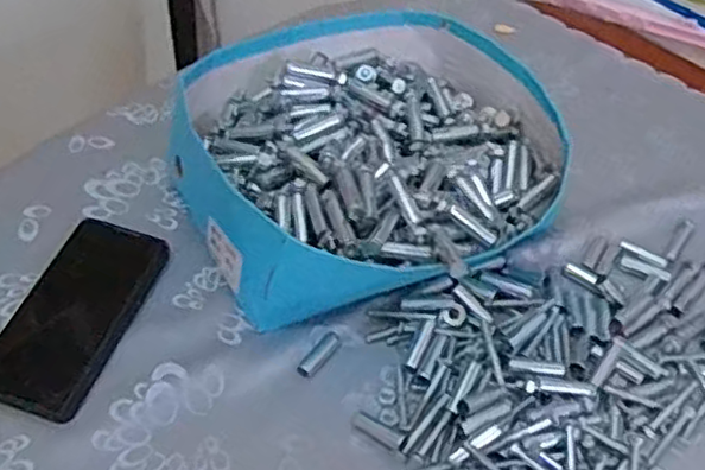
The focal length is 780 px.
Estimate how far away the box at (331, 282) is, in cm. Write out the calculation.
Edges: (187, 212), (553, 101)
Real size ~ 30.8 cm
Size in pixels = sqrt((553 - 187)**2 + (212 - 101)**2) = 382 px
Distance from the camera = focal length * real size / size in pixels = 780 * 30.8 / 382 = 62.9 cm
